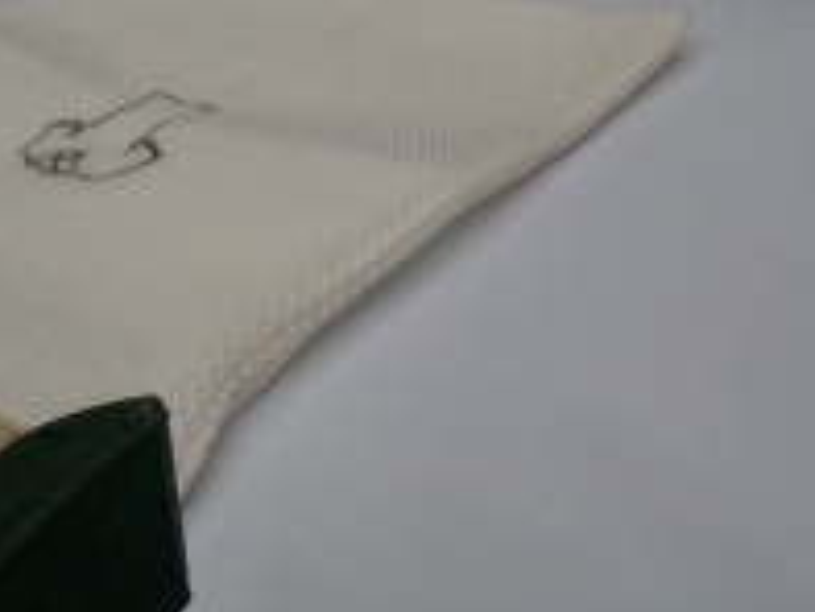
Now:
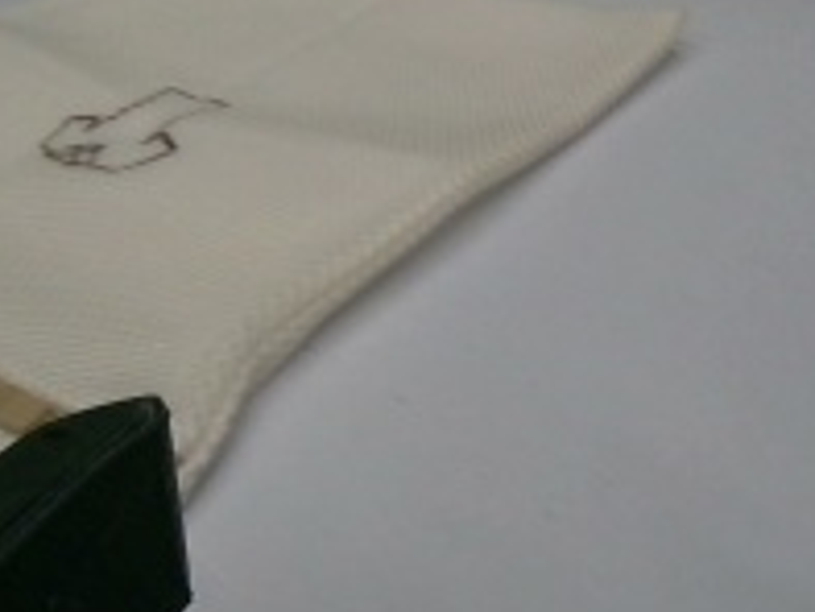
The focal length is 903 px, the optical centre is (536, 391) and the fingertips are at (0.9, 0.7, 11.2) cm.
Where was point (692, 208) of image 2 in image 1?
[697, 220]
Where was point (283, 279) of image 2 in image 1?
[268, 295]
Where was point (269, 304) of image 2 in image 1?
[252, 323]
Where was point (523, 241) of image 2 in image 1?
[520, 254]
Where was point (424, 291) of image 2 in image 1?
[415, 307]
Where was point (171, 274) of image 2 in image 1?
[152, 290]
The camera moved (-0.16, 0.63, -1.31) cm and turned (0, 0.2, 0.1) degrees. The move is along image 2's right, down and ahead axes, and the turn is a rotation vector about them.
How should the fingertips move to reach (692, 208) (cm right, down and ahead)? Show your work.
Match in image 1: (697, 220)
Lens distortion: small
Corrected for the turn = (697, 220) rotated by (0, -0.2, -0.1) degrees = (693, 220)
Disparity in y = 220 - 208 = 12 px
Pixels from centre = 220 - 391 = -171 px
Depth = (focal length × move down - pixels from centre × move ahead) / disparity = (903 × 0.63 - (-171) × (-1.31)) / 12 = (568.89 - 224.01) / 12 = 344.88 / 12 = 28.7 cm
Right of the camera = (x - centre x) × depth / focal length = (692 - 536) × 28.7 / 903 = 5.0 cm
Down from the camera = (y - centre y) × depth / focal length = (208 - 391) × 28.7 / 903 = -5.8 cm
Offset = (right, down, depth) - fingertips = (5.0, -5.8, 28.7) - (0.9, 0.7, 11.2) = (4.1, -6.5, 17.5) cm
Between the fingers? no
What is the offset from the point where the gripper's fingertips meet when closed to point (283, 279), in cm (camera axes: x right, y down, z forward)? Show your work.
Match in image 1: (268, 295)
Lens distortion: small
Corrected for the turn = (268, 295) rotated by (0, -0.2, -0.1) degrees = (264, 295)
Disparity in x = 264 - 283 = -19 px
Pixels from centre = 264 - 536 = -272 px
Depth = (focal length × move right - pixels from centre × move ahead) / disparity = (903 × (-0.16) - (-272) × (-1.31)) / (-19) = (-144.48 - 356.32) / (-19) = -500.8 / (-19) = 26.4 cm
Right of the camera = (x - centre x) × depth / focal length = (283 - 536) × 26.4 / 903 = -7.4 cm
Down from the camera = (y - centre y) × depth / focal length = (279 - 391) × 26.4 / 903 = -3.3 cm
Offset = (right, down, depth) - fingertips = (-7.4, -3.3, 26.4) - (0.9, 0.7, 11.2) = (-8.3, -4.0, 15.2) cm
Between the fingers? no
